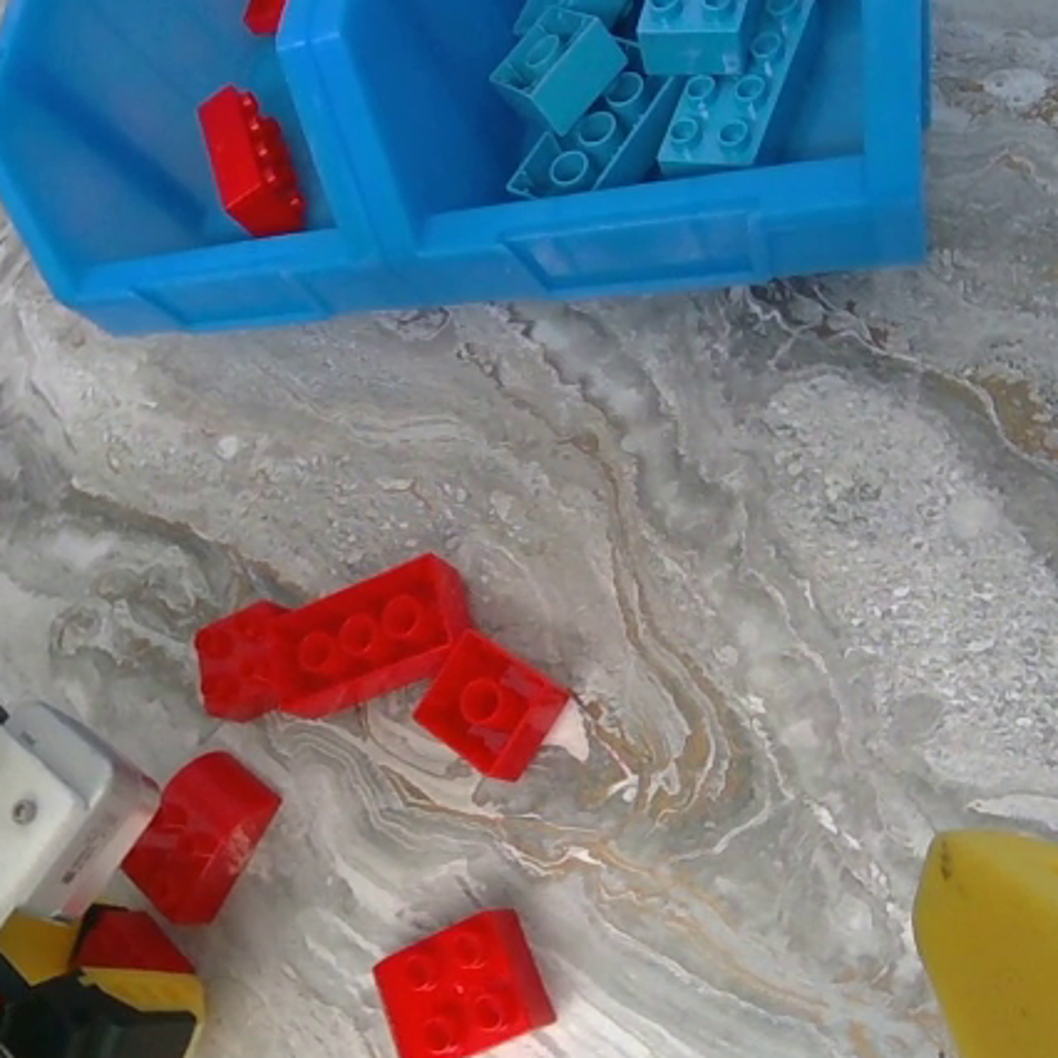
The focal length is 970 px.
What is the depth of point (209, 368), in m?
0.408
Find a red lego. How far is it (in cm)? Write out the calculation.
Pixel: (460, 992)
Opposite edges: (388, 1021), (532, 961)
Apparent span = sqrt((532 - 388)^2 + (1021 - 961)^2) = 156 px
True span ≈ 4.4 cm
Distance from the camera = focal length * true span / apparent span = 970 * 4.4 / 156 = 27.4 cm
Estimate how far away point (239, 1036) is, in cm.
30.4
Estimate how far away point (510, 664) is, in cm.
27.9
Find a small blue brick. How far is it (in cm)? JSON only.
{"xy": [569, 58], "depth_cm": 30.4}
